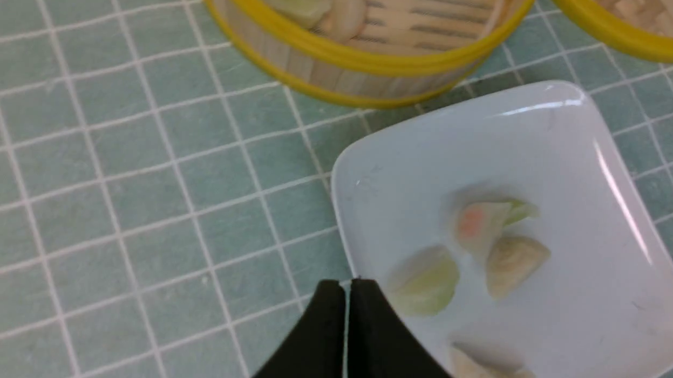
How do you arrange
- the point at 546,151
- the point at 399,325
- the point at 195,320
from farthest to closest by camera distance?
the point at 546,151
the point at 195,320
the point at 399,325

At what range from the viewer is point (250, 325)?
32.0cm

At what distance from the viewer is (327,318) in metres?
0.09

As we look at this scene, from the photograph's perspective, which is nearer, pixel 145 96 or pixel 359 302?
pixel 359 302

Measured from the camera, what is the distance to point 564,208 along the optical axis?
37.8 cm

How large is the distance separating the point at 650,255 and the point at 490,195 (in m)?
0.14

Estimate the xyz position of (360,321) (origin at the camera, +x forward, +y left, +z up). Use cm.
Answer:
(9.4, -0.5, -2.6)

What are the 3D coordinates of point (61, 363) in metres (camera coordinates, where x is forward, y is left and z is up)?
(0.296, 0.167, -0.106)

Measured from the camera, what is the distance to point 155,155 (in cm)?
33.5

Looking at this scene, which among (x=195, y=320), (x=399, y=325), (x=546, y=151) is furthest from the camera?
(x=546, y=151)

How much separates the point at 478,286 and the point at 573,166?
128mm

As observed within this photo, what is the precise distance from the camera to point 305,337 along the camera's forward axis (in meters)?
0.09

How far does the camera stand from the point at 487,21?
0.38 m

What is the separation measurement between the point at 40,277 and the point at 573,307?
0.37 meters

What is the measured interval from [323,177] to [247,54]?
106mm

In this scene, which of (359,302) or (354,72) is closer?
(359,302)

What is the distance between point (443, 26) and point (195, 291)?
26.4 cm

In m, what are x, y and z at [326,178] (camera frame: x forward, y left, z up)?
(0.353, 0.007, 0.007)

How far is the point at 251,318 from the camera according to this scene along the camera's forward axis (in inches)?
12.64

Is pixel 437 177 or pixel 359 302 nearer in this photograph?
pixel 359 302

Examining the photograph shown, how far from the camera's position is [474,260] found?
1.162ft

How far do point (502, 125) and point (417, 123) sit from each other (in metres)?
0.07

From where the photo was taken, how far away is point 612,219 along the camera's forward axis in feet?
1.26
